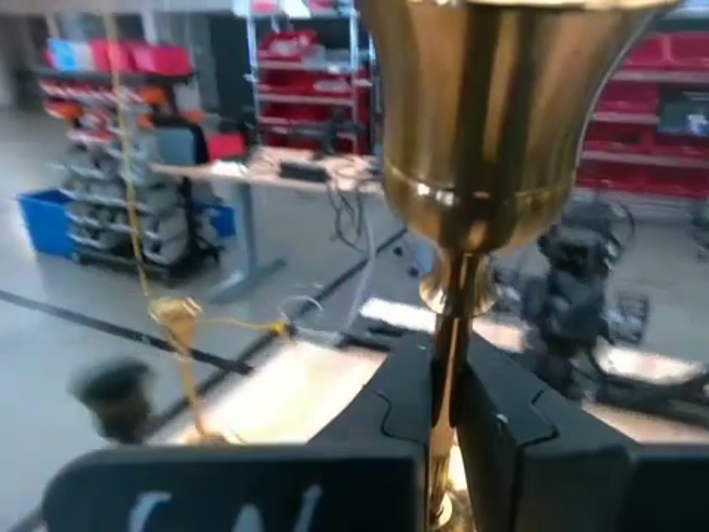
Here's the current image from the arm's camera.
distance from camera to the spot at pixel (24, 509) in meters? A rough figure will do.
1.6 m

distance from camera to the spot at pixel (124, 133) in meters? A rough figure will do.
2.7 m

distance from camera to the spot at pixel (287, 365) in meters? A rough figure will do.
0.6 m

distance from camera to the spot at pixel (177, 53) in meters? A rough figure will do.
2.7 m

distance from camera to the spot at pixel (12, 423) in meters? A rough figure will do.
2.0 m

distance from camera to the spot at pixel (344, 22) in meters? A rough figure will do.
4.9 m

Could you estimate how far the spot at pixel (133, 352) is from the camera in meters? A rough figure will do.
2.4 m

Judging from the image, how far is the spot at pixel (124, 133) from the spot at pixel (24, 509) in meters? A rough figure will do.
1.8 m

